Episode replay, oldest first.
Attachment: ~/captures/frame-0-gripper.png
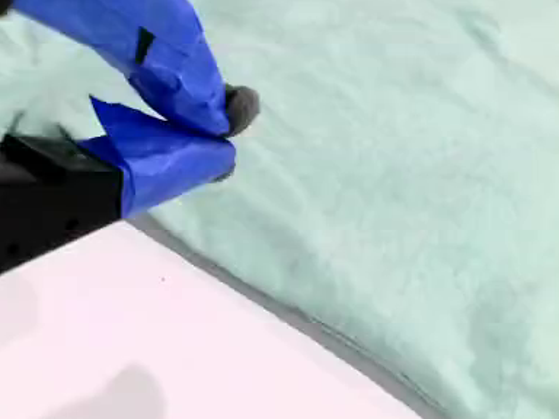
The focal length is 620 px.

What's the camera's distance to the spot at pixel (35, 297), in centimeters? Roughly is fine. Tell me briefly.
Looks like 15 centimetres.
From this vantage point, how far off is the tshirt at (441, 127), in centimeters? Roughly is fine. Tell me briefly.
It's 21 centimetres away.
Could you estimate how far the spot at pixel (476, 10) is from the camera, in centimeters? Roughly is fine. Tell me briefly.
Maybe 26 centimetres.
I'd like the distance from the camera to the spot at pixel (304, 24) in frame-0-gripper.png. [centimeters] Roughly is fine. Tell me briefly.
It's roughly 24 centimetres from the lens.
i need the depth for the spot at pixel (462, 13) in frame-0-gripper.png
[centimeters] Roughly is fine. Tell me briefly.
Close to 26 centimetres.
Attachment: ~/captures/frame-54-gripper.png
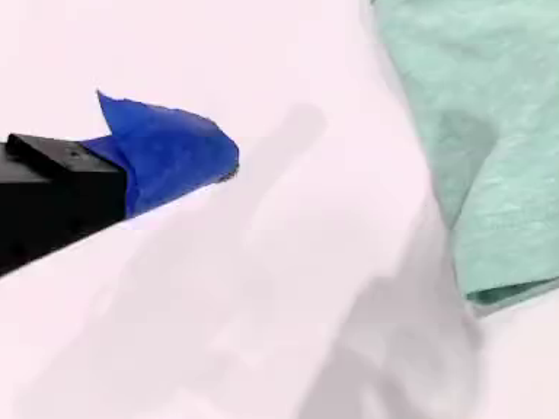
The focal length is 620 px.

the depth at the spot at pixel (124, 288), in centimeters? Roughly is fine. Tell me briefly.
About 22 centimetres from the camera.
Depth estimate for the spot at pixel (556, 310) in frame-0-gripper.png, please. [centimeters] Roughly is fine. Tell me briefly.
Its depth is about 16 centimetres.
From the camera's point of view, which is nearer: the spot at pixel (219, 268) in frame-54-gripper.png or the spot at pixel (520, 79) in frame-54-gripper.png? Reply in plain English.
The spot at pixel (520, 79) in frame-54-gripper.png, by the look of it.
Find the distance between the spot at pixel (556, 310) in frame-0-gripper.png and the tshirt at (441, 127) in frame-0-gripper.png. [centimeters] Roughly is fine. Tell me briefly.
Roughly 8 centimetres in a straight line.
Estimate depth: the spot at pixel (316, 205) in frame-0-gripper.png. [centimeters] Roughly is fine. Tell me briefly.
Its depth is about 18 centimetres.
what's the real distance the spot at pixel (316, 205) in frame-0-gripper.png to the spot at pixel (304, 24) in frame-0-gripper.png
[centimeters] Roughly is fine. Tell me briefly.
approx 10 centimetres
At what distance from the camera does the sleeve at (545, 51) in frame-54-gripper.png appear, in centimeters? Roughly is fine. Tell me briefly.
Roughly 13 centimetres from the viewpoint.
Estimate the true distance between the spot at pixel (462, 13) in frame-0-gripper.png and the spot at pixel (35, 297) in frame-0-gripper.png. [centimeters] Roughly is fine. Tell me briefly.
Looks like 20 centimetres.
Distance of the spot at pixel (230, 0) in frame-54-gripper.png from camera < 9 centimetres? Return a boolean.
False
